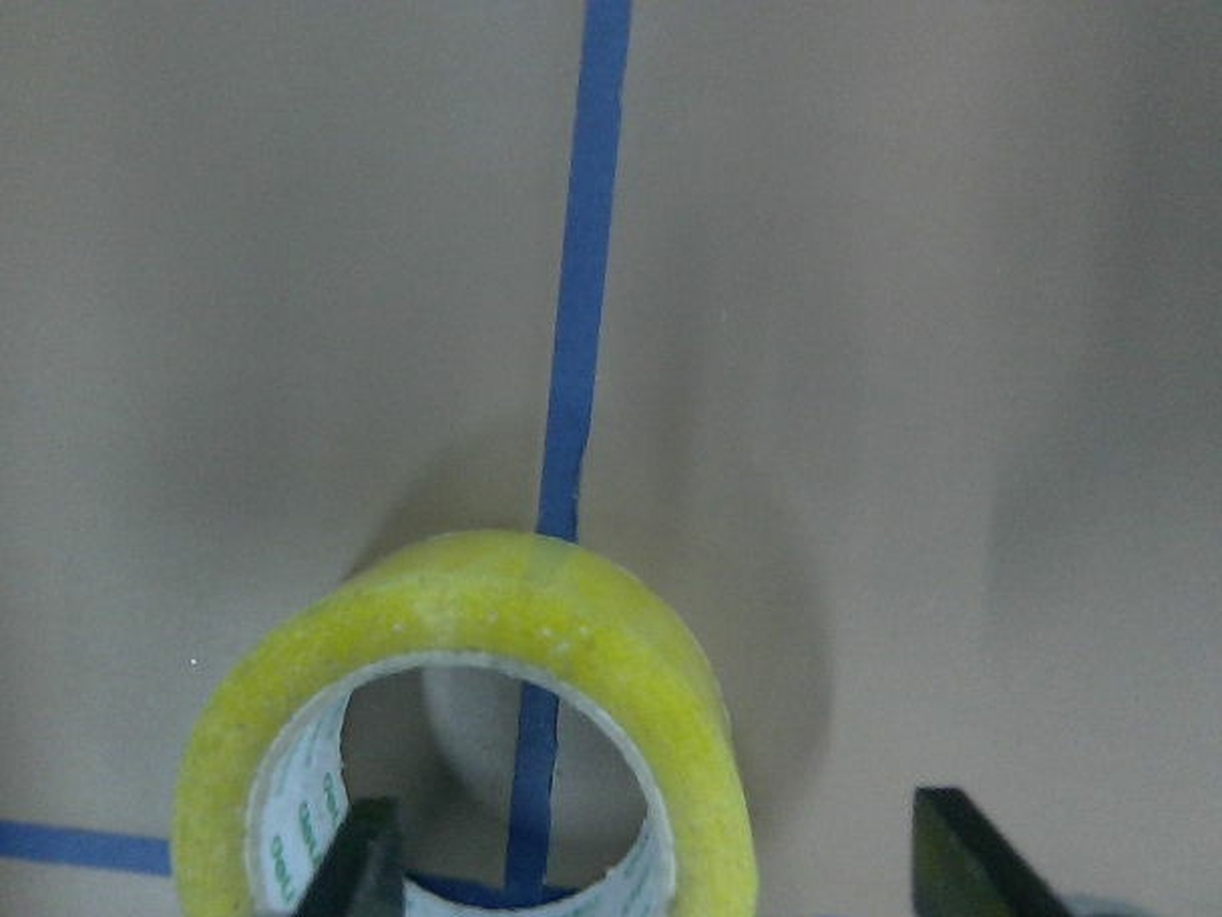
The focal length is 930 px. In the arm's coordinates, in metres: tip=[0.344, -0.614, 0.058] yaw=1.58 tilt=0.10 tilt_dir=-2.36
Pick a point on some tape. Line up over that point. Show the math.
Tape: pixel (541, 612)
Where the gripper would land: (651, 808)
Gap right in the picture ~ -0.019 m
Gap up in the picture ~ 0.035 m
Picture right, in the arm's axes = (cos(yaw), sin(yaw)) = (cos(1.58), sin(1.58)) = (-0.009, 1.000)
Picture up, in the arm's axes = (-sin(yaw), cos(yaw)) = (-1.000, -0.009)
Move = gap right * picture right + gap up * picture up = -0.019 * (-0.009, 1.000) + 0.035 * (-1.000, -0.009) = (-0.035, -0.019) m
Target = tip + move = (0.344, -0.614) + (-0.035, -0.019) = (0.309, -0.633) m
Length of the move = sqrt((-0.035)**2 + (-0.019)**2) = 0.040 m
Lined up to begin with (within 0.02 m)? 0.040 >= 0.02, so no
